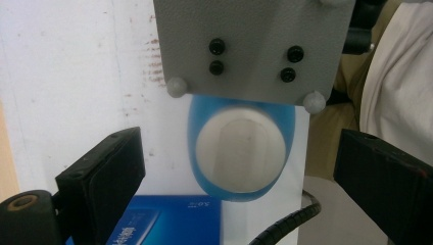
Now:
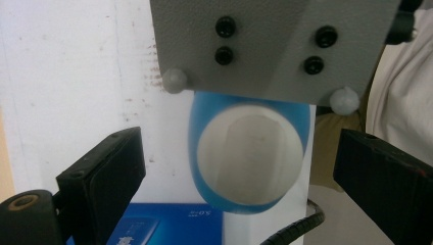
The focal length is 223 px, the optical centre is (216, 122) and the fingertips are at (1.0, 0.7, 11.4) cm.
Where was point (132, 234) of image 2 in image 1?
[134, 225]
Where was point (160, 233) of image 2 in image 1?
[161, 224]
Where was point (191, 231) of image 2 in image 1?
[191, 221]
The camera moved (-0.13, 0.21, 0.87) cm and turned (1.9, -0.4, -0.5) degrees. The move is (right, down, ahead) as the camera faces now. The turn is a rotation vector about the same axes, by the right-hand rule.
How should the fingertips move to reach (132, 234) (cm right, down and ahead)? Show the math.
Match in image 1: (134, 225)
Lens distortion: small
Without the rotation = (134, 225) rotated by (-1.9, 0.4, 0.5) degrees = (134, 233)
Shift in x = 134 - 132 = 2 px, too small to triangulate
Estimated depth ≈ 30.1 cm
Right of the camera ≈ -11.5 cm
Down from the camera ≈ 15.2 cm
Offset = (right, down, depth) - fingertips = (-11.5, 15.2, 30.1) - (1.0, 0.7, 11.4) = (-12.5, 14.5, 18.7) cm
If I closed now, would that point be between the fingertips? no
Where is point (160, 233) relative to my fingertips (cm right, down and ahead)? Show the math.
Match in image 1: (161, 224)
Lens distortion: small
Without the rotation = (161, 224) rotated by (-1.9, 0.4, 0.5) degrees = (161, 232)
Shift in x = 161 - 160 = 1 px, too small to triangulate
Estimated depth ≈ 30.4 cm
Right of the camera = (x - centre x) · depth / focal length = (160 - 216) · 30.4 / 223 = -7.6 cm
Down from the camera = (y - centre y) · depth / focal length = (233 - 122) · 30.4 / 223 = 15.1 cm
Offset = (right, down, depth) - fingertips = (-7.6, 15.1, 30.4) - (1.0, 0.7, 11.4) = (-8.6, 14.4, 19.0) cm
If I closed now, would that point be between the fingertips? no
